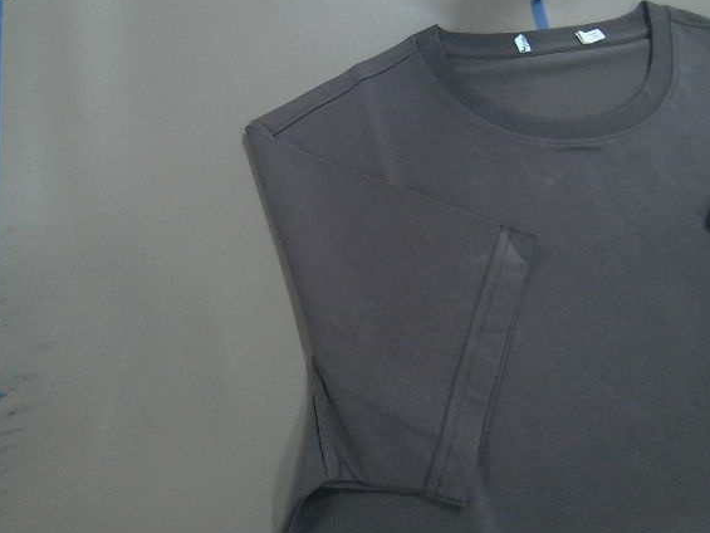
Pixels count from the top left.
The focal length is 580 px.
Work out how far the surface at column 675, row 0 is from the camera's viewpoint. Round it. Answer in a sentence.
The z-distance from the camera to the surface at column 675, row 0 is 18in.
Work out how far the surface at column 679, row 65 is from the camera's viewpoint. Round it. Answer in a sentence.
The z-distance from the camera to the surface at column 679, row 65 is 17in.
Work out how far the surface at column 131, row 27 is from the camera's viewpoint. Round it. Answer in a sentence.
The z-distance from the camera to the surface at column 131, row 27 is 16in.
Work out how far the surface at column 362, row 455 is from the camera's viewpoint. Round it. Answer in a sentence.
The z-distance from the camera to the surface at column 362, row 455 is 13in.
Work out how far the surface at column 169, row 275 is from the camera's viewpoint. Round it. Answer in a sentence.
The z-distance from the camera to the surface at column 169, row 275 is 14in.
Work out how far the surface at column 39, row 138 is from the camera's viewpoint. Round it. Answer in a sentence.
The z-distance from the camera to the surface at column 39, row 138 is 15in.
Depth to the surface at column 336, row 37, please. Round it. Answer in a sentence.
The depth at the surface at column 336, row 37 is 17in.
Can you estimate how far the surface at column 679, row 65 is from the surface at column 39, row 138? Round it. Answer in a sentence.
Measured point to point, the surface at column 39, row 138 and the surface at column 679, row 65 are 18in apart.
